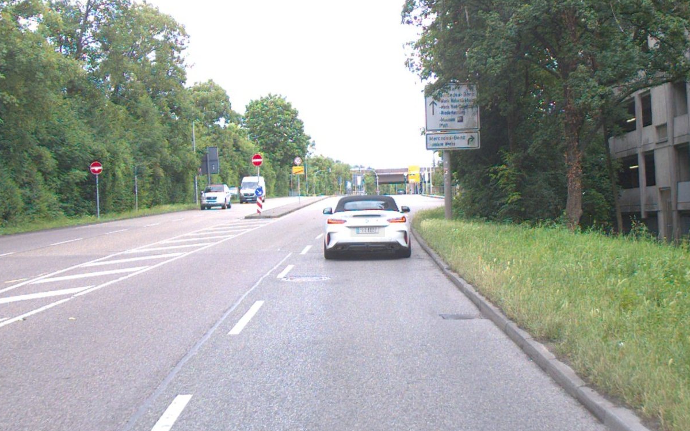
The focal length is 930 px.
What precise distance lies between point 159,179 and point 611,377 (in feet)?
193

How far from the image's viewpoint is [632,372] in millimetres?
6332

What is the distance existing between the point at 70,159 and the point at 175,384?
40.5 metres

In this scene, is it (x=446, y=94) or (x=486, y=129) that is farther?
(x=486, y=129)

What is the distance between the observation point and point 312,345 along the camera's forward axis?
9.33 meters

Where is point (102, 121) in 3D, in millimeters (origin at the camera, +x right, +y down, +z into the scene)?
(-14710, -5422, 56283)

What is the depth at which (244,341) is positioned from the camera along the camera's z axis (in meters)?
9.29

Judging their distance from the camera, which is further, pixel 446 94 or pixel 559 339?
pixel 446 94

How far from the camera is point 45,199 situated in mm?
40502

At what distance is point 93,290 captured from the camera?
47.6ft

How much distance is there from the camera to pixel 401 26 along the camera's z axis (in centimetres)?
2693

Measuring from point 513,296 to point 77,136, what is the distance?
4257 cm

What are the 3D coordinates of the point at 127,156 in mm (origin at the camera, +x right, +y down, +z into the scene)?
(-11668, -3037, 49907)

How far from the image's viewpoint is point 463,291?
13682mm

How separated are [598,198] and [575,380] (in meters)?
38.9

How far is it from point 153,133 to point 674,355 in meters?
61.5

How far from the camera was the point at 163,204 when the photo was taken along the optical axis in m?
66.1

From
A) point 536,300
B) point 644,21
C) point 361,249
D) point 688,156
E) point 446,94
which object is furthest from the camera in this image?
point 688,156

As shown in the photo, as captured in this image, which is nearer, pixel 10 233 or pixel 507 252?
pixel 507 252

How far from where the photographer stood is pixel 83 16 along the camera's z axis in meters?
55.7

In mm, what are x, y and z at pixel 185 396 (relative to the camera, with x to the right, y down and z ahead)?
(-1196, 1296, 7045)

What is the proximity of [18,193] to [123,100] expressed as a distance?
1146 inches

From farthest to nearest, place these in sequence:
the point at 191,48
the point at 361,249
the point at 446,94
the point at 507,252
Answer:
the point at 191,48, the point at 446,94, the point at 361,249, the point at 507,252
